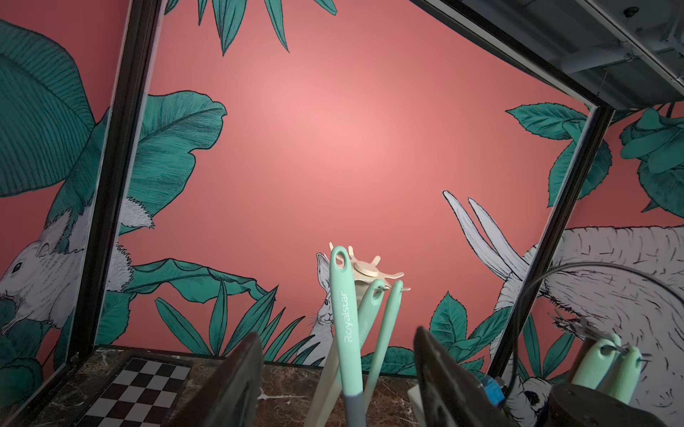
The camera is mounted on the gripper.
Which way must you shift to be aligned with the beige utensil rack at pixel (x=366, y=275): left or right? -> right
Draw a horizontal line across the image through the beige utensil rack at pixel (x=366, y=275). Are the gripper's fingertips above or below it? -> below
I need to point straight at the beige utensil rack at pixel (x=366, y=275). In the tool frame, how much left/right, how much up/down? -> 1.3 inches right, then 3.3 inches down
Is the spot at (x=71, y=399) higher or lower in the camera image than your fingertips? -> lower
